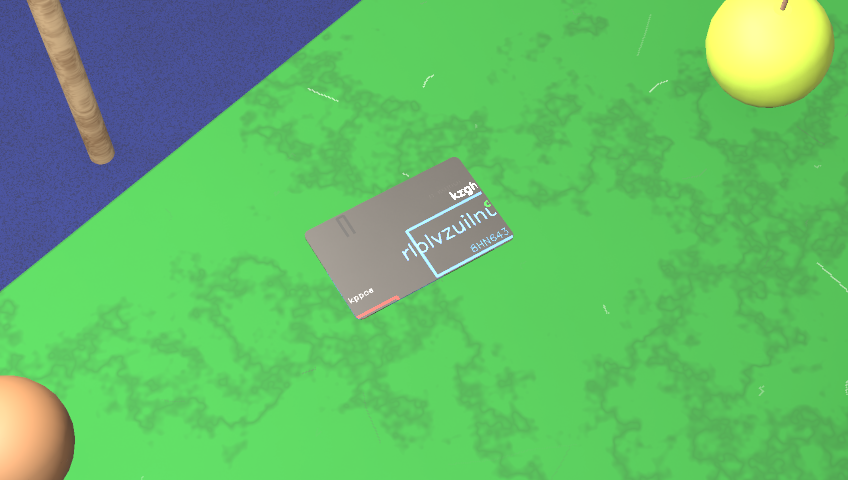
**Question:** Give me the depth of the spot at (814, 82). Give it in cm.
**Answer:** 64.1 centimeters.

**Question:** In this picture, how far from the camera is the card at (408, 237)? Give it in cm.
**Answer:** 63.5 centimeters.

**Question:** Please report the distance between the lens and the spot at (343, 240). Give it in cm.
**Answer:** 63.4 centimeters.

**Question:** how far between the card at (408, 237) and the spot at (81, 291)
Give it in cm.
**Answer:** 15.4 centimeters.

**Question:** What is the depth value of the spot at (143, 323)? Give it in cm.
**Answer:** 61.4 centimeters.

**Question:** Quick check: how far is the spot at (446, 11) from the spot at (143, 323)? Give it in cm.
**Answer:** 22.9 centimeters.

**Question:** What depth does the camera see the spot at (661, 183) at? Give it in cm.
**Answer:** 65.1 centimeters.

